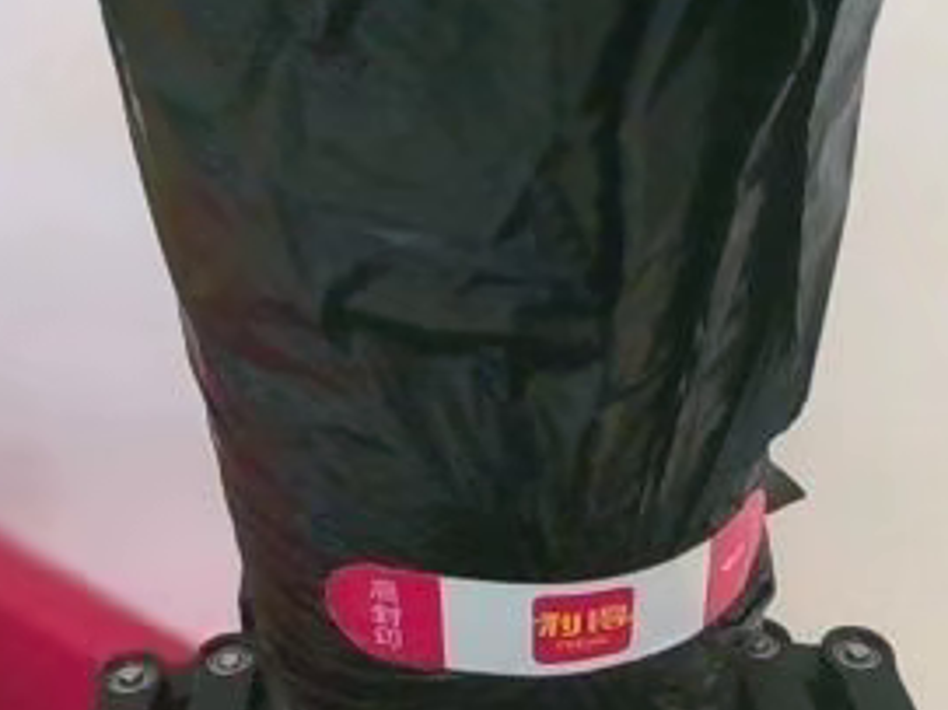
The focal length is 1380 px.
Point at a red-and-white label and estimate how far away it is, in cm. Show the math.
Position in the image: (418, 620)
Endpoints: (348, 639), (755, 566)
Size in pixels = √((755 − 348)² + (639 − 566)²) = 413 px
Real size ≈ 3.2 cm
Distance = focal length × real size / size in pixels = 1380 × 3.2 / 413 = 10.7 cm
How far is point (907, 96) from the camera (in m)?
0.194
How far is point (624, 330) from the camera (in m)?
0.086
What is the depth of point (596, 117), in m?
0.077
